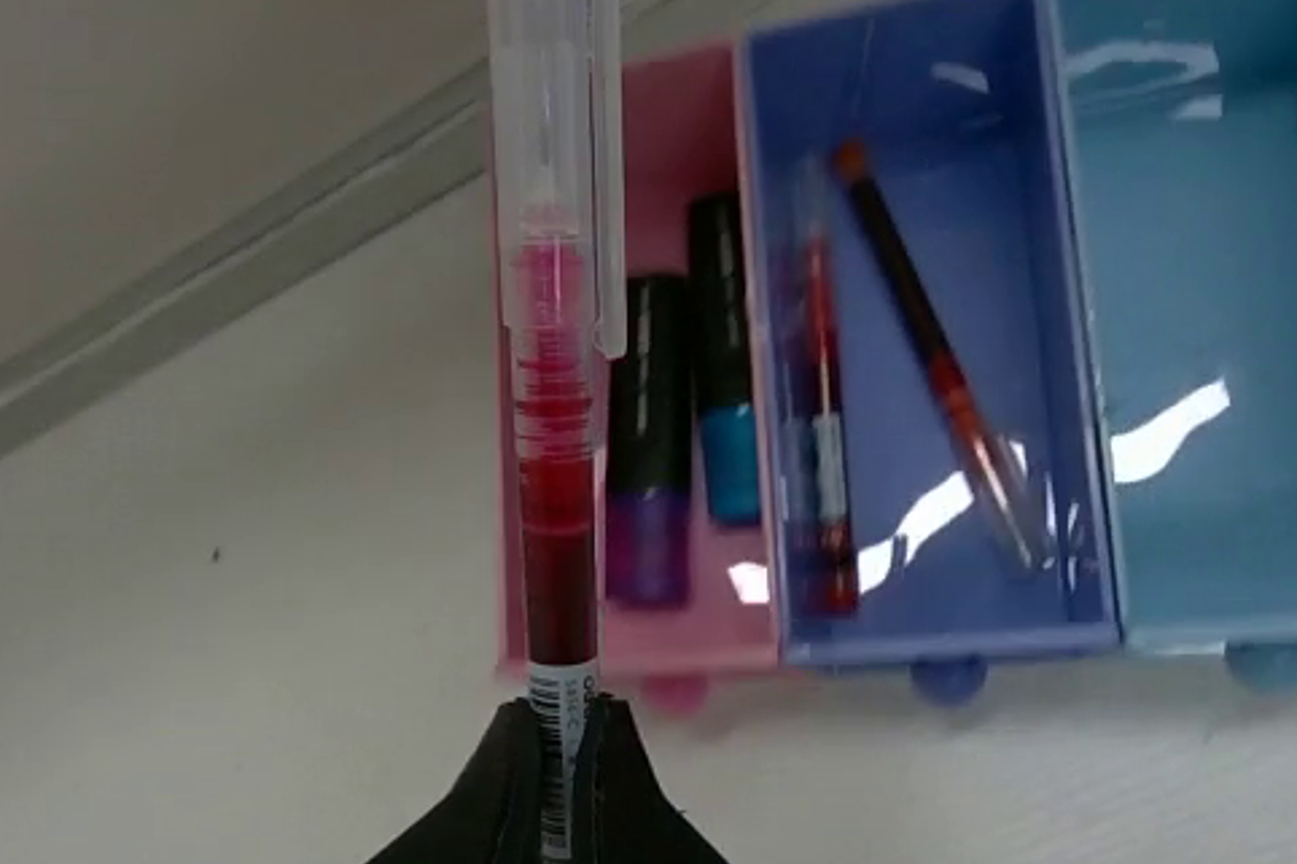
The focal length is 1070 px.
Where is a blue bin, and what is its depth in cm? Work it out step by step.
Position in the image: (937, 79)
Edge pixels: (881, 3), (957, 701)
Size in pixels = √((957 − 881)² + (701 − 3)²) = 702 px
Real size ≈ 17.7 cm
Depth = focal length × real size ÷ size in pixels = 1070 × 17.7 ÷ 702 = 27.0 cm
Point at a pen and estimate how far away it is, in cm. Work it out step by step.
Position in the image: (991, 469)
Edge pixels: (836, 153), (1041, 568)
Size in pixels = √((1041 − 836)² + (568 − 153)²) = 463 px
Real size ≈ 13.9 cm
Depth = focal length × real size ÷ size in pixels = 1070 × 13.9 ÷ 463 = 32.1 cm
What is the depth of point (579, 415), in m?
0.12
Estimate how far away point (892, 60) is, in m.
0.28
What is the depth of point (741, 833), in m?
0.32
